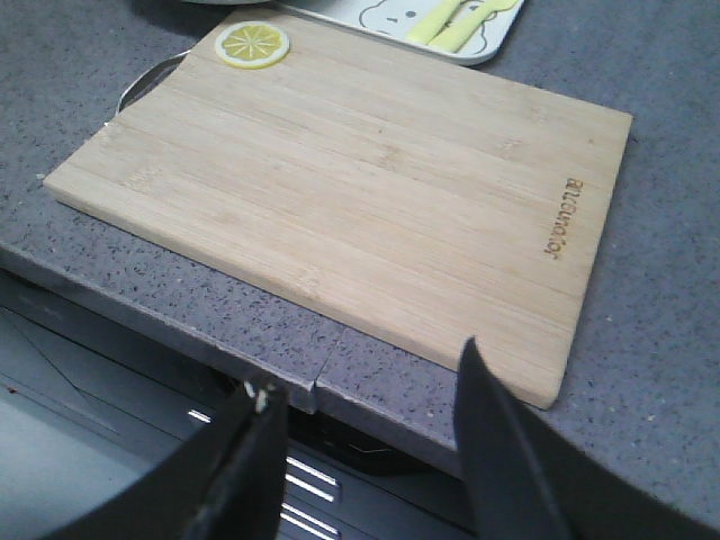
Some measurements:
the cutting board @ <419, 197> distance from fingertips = 244mm.
